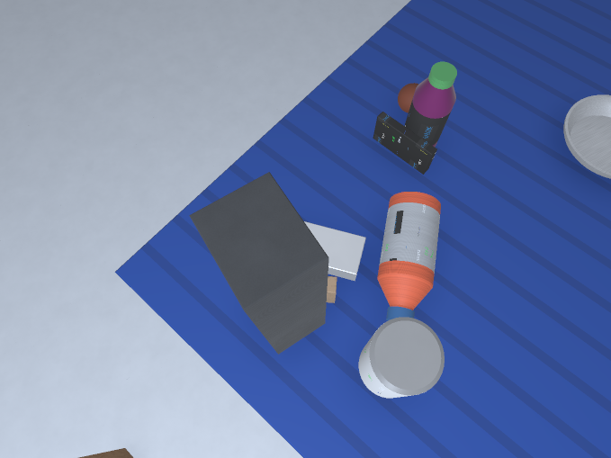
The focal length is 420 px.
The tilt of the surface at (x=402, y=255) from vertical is 71 deg.
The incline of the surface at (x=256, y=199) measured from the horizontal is 0 deg.
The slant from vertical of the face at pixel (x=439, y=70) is 90 deg.
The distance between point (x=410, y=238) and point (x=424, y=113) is 16 centimeters.
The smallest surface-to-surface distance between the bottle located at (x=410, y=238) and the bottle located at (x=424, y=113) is 10 centimeters.
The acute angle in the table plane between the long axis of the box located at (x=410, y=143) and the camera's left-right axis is 43 deg.
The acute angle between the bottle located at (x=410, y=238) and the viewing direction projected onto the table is 17 deg.
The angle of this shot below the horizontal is 67 deg.
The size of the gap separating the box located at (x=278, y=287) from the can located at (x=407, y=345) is 5 centimeters.
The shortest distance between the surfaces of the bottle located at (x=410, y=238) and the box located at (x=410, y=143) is 6 centimeters.
